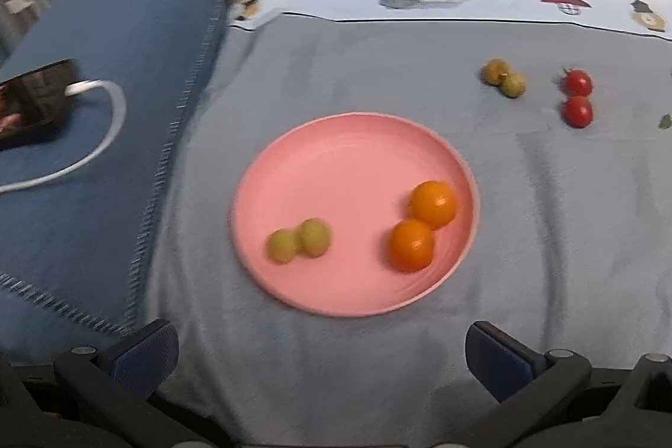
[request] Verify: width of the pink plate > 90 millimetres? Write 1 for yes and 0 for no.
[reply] 1
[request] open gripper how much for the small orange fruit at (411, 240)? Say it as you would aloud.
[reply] thirty-four millimetres
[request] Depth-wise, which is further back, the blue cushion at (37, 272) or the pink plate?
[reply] the pink plate
